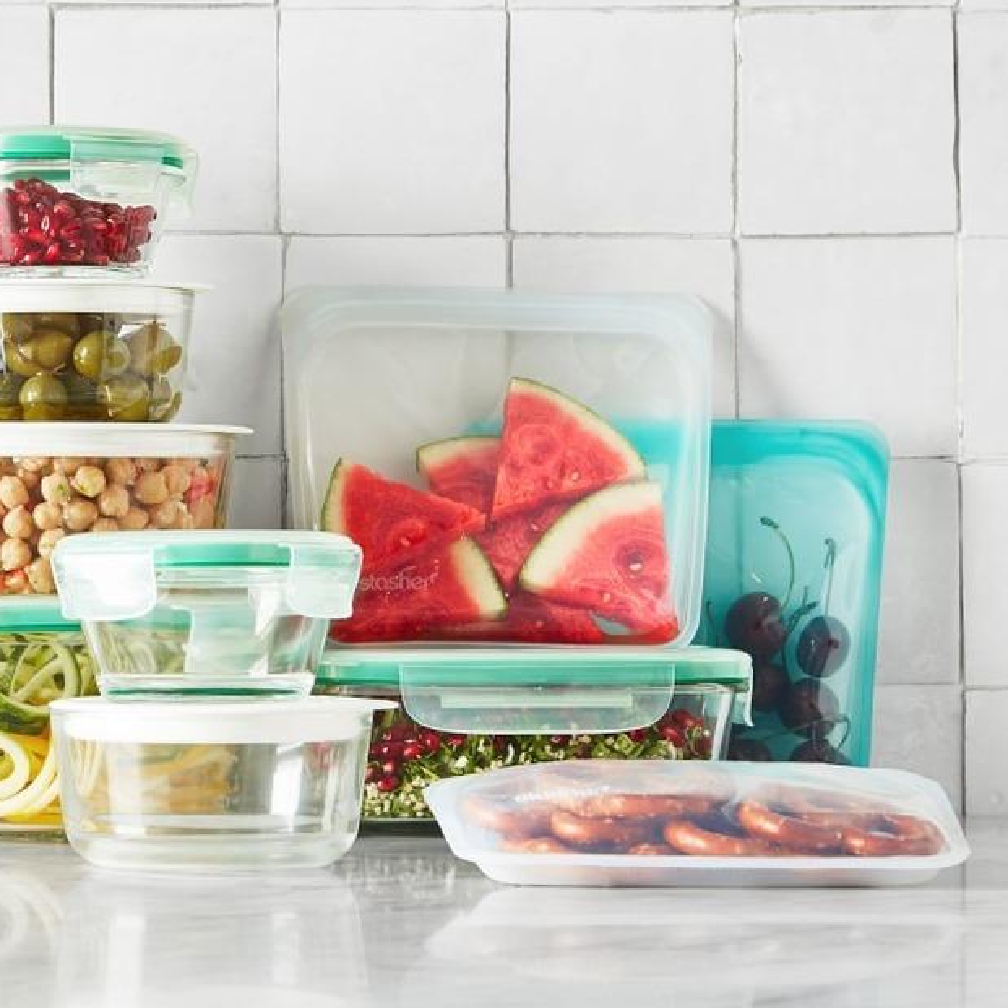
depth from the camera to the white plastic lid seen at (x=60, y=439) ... 1.23 m
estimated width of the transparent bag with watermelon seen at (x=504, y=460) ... 0.20 m
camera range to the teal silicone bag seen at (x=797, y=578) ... 1.36 m
